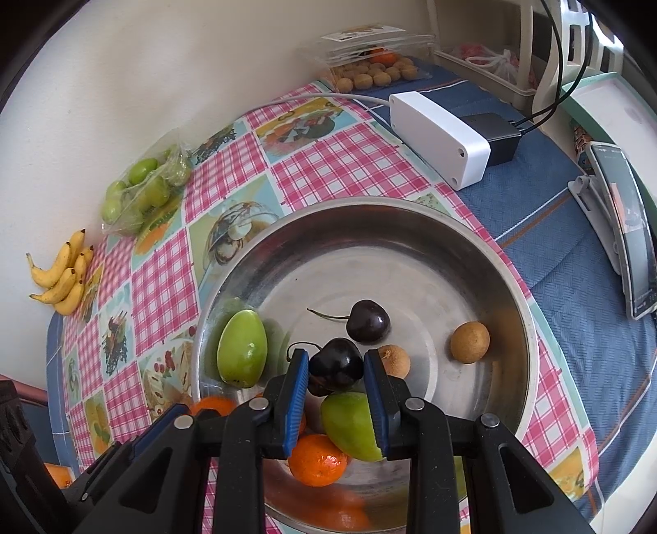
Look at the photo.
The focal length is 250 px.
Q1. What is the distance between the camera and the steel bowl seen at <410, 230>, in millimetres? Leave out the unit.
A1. 170

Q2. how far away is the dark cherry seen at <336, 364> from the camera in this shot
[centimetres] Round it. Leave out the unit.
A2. 12

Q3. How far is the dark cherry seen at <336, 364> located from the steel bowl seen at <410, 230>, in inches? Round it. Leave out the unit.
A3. 4

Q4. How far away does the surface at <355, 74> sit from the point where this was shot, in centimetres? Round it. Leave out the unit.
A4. 27

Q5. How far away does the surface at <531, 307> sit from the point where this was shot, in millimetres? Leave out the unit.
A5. 145

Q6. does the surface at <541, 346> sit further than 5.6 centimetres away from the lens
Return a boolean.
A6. true

